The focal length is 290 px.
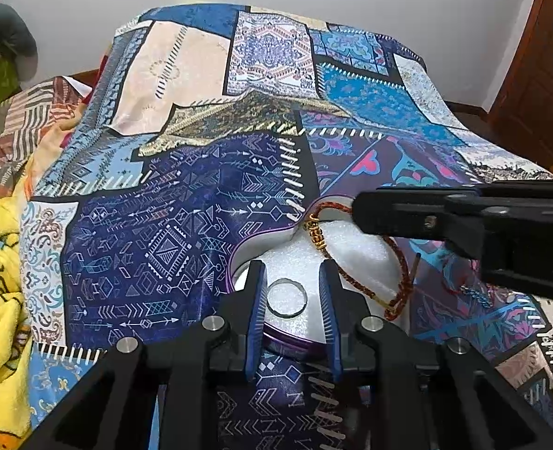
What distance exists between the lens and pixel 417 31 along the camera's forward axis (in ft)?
3.921

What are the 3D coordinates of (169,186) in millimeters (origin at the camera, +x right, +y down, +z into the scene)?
(-83, -28, 210)

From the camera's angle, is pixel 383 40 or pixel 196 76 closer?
pixel 196 76

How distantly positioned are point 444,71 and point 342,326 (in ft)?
6.563

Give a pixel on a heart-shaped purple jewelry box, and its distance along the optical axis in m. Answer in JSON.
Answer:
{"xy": [284, 338], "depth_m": 0.131}

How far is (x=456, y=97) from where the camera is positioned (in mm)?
1620

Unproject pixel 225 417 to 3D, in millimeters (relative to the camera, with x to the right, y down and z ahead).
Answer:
(-28, 102, 126)

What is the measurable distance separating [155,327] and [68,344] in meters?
0.094

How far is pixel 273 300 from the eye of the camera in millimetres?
144

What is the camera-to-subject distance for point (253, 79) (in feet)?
1.473

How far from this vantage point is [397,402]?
0.166 feet

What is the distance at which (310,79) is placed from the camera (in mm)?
480

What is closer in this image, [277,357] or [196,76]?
[277,357]

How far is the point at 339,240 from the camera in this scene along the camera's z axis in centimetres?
16.8

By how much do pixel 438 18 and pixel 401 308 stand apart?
178.4cm

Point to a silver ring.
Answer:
[287,298]

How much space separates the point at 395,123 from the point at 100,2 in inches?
53.05

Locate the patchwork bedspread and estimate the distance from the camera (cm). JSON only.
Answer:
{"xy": [182, 223], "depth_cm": 17.7}

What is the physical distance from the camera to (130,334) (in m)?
0.158

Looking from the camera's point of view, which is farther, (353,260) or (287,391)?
(353,260)

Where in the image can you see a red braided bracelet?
(396, 284)
